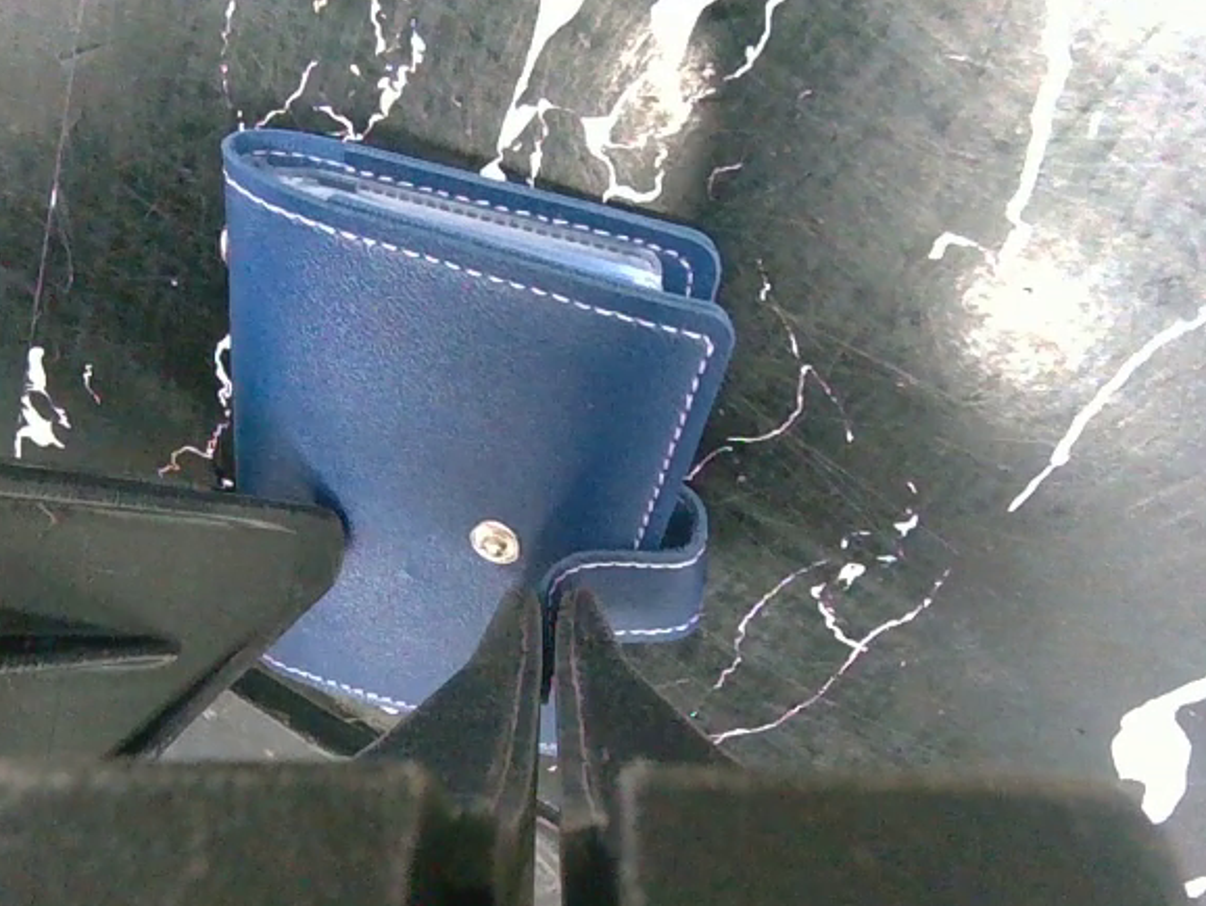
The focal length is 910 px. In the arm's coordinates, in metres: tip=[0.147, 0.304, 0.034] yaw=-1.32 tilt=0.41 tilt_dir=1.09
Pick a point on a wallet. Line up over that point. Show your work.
Wallet: pixel (485, 330)
Spot straight below the gripper: (585, 530)
Offset right in the image ≈ -0.010 m
Offset up in the image ≈ 0.047 m
Image right, in the arm's axes = (cos(yaw), sin(yaw)) = (cos(-1.32), sin(-1.32)) = (0.248, -0.969)
Image up, in the arm's axes = (-sin(yaw), cos(yaw)) = (0.969, 0.248)
Move = offset right * image right + offset up * image up = -0.010 * (0.248, -0.969) + 0.047 * (0.969, 0.248) = (0.043, 0.021) m
Goal = tip + move = (0.147, 0.304) + (0.043, 0.021) = (0.190, 0.325) m
Length of the move = sqrt(0.043^2 + 0.021^2) = 0.048 m
Lined up to begin with (within 0.02 m)? 0.048 >= 0.02, so no
